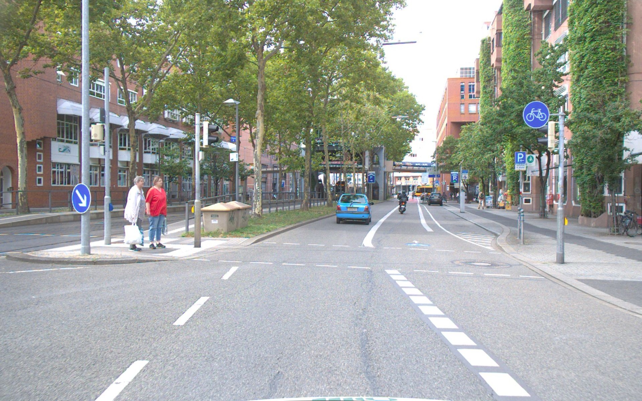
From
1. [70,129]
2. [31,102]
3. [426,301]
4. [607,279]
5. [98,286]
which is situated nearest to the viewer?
[426,301]

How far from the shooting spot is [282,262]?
11737 millimetres

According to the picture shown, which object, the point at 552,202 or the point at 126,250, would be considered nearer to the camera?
the point at 126,250

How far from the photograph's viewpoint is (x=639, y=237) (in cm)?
1933

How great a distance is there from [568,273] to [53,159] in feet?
158

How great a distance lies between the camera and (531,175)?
43927mm

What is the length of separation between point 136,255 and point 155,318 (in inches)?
229

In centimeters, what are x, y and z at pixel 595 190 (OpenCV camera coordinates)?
(1272, -30, 2550)

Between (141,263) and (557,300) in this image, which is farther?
(141,263)

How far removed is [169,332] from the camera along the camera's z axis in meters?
5.83

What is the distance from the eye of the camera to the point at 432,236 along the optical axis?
63.2 feet

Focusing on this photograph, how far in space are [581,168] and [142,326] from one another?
25773mm

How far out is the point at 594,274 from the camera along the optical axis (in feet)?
35.3

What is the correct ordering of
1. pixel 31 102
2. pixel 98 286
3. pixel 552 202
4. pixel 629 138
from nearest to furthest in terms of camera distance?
pixel 98 286
pixel 629 138
pixel 552 202
pixel 31 102

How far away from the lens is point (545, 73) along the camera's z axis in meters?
32.0

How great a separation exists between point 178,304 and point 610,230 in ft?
61.9

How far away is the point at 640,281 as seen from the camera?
9.90m

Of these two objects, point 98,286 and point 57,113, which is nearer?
point 98,286

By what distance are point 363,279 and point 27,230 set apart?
1583 centimetres

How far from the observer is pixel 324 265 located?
11213 mm

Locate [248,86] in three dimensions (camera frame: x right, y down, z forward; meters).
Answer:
(-6.21, -8.42, 42.99)

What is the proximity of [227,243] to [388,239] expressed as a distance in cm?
556

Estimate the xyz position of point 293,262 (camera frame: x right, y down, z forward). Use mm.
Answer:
(-715, 1353, 11793)
